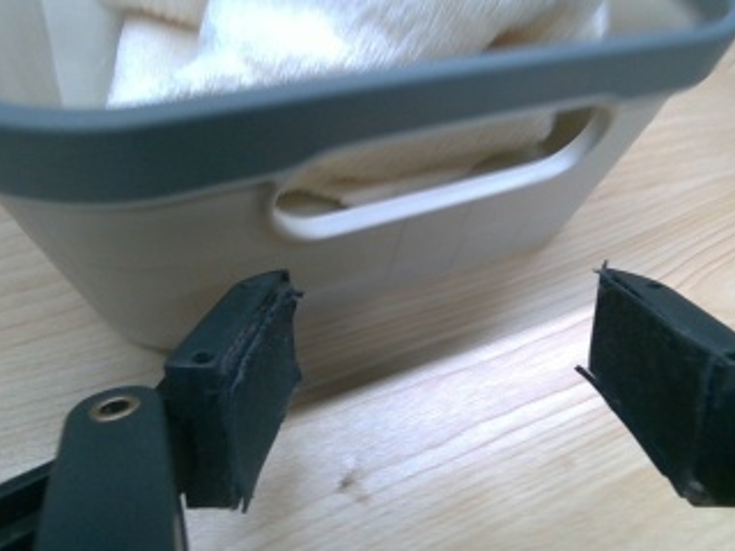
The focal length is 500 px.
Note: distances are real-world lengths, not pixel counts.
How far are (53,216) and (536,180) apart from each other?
108mm

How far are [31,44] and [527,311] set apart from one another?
0.211 m

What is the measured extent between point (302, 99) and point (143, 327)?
74mm

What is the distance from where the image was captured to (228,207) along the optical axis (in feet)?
0.303

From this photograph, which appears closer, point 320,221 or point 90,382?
point 320,221

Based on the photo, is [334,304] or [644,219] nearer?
[334,304]

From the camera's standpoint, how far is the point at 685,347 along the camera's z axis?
0.071 metres

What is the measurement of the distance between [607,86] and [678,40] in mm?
19

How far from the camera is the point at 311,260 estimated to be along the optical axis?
0.397ft

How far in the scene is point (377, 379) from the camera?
0.496 ft

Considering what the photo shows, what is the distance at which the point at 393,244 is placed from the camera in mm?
130

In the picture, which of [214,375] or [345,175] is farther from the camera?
[345,175]

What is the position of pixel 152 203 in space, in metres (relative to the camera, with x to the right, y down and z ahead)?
(-0.035, -0.012, 0.083)

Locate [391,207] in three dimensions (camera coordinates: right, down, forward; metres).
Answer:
(0.006, -0.016, 0.117)

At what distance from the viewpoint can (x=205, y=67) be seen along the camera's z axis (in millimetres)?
124

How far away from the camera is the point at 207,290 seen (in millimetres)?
101

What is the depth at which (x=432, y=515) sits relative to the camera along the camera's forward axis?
13.2 cm

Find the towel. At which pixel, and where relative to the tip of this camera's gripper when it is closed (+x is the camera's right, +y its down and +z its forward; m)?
[345,35], offset (-0.020, -0.063, 0.002)
